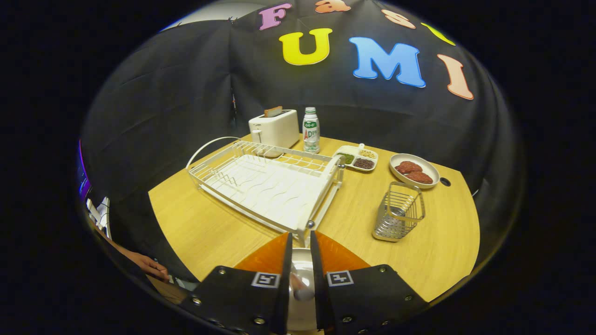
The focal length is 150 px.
- Depth estimate for the bottle at (311, 130), please. Measure in cm. Answer in JSON.
- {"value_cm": 51.7}
- In this picture, how far from the camera is the spot at (251, 193) in cm? Answer in JSON.
- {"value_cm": 38.3}
- Work out how far the orange plate at (270, 256) is from the camera's viewpoint. Measure in cm. Answer in JSON.
- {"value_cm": 9.6}
- Guess how far the white dish rack at (265, 186) is from the lens. Measure in cm. Answer in JSON.
- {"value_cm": 40.8}
- How far does the camera sit from the divided snack tray at (357, 157) in cm? Answer in JSON.
- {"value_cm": 52.7}
- How far from the camera would you say the toaster at (274, 129) is in cm? Answer in JSON.
- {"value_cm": 49.3}
